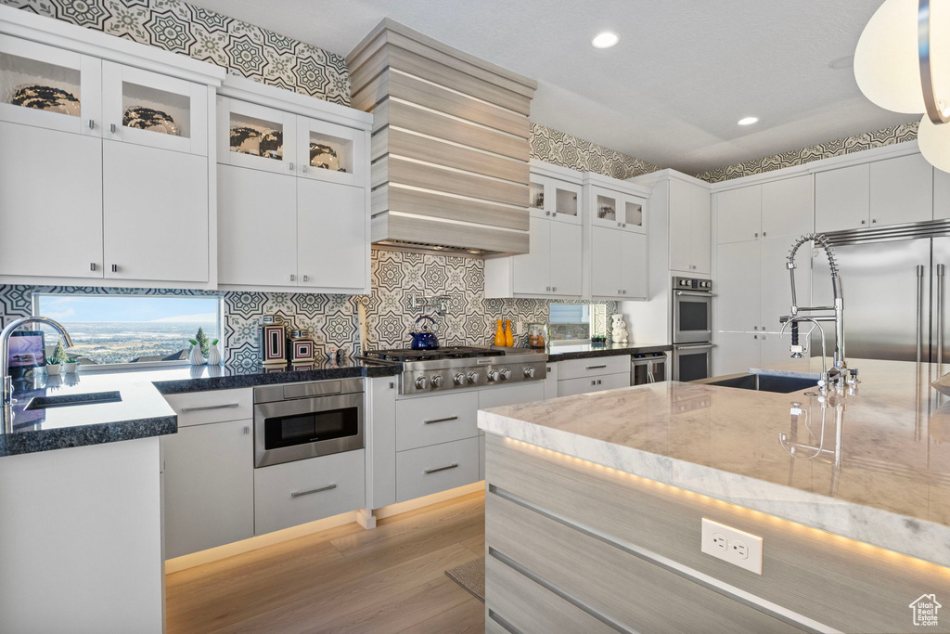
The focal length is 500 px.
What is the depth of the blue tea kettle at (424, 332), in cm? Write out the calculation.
Edge pixels: (424, 314), (424, 349)
Real size ≈ 24.8 cm
Size in the image = 349 − 314 = 35 px
Depth = focal length × real size / size in the image = 500 × 24.8 / 35 = 354.3 cm
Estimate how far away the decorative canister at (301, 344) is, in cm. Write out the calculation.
Edge pixels: (301, 329), (301, 363)
Real size ≈ 20.1 cm
Size in the image = 363 − 329 = 34 px
Depth = focal length × real size / size in the image = 500 × 20.1 / 34 = 295.6 cm
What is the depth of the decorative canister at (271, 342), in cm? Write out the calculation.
Edge pixels: (271, 315), (273, 368)
Real size ≈ 30.2 cm
Size in the image = √((273 − 271)² + (368 − 315)²) = 53 px
Depth = focal length × real size / size in the image = 500 × 30.2 / 53 = 284.9 cm
